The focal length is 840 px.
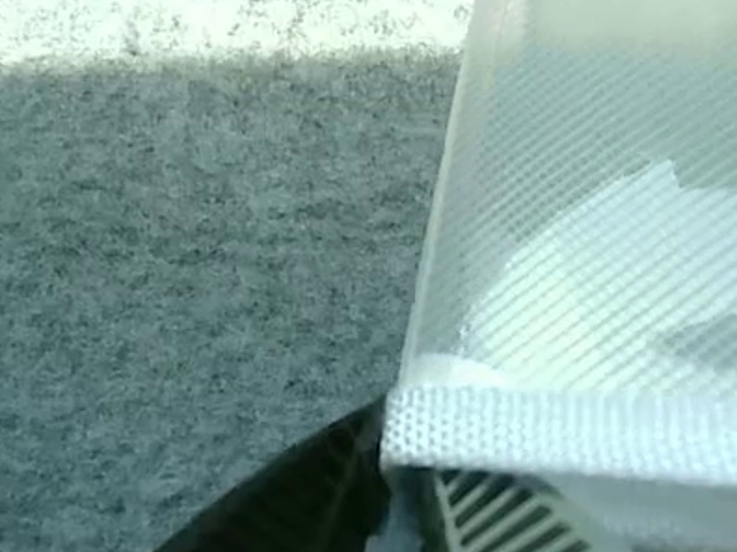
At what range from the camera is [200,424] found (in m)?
0.190

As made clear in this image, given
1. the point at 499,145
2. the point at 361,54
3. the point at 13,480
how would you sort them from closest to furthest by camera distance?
the point at 499,145, the point at 13,480, the point at 361,54

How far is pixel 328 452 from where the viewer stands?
0.118m

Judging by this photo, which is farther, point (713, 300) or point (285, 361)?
point (285, 361)

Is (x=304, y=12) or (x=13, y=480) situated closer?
(x=13, y=480)

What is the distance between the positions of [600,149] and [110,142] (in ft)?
0.402

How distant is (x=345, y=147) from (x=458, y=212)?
6.2 centimetres

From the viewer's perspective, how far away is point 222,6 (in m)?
0.223

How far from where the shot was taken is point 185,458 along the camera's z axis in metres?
0.188

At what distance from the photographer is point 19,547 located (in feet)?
0.611

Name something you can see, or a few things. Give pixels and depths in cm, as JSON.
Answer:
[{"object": "pouch", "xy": [711, 229], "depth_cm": 14.3}]

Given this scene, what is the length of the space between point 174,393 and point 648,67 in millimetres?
123

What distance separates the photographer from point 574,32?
171 millimetres

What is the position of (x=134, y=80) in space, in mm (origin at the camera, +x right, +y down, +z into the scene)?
(-59, -49, 219)

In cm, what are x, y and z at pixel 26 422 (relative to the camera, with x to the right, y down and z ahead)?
(-7.7, 3.3, 19.4)

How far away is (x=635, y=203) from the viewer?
0.148 metres

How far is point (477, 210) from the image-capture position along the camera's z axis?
15.2 centimetres
